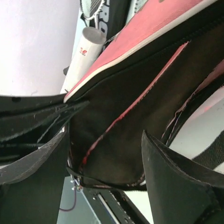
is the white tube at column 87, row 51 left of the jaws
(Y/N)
Y

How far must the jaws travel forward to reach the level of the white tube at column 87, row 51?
around 0.375 metres

